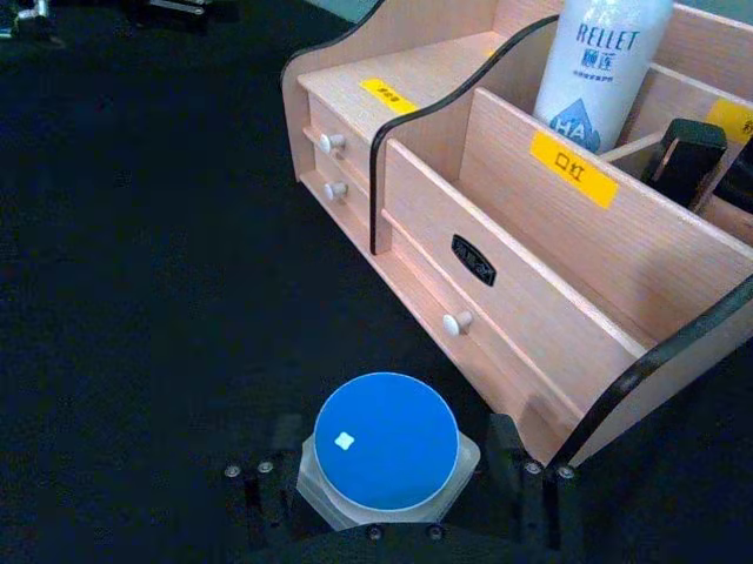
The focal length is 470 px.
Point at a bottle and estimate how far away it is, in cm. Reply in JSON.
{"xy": [607, 40], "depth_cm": 19.1}
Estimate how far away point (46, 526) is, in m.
0.20
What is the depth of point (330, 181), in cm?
34.6
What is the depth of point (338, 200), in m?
0.34
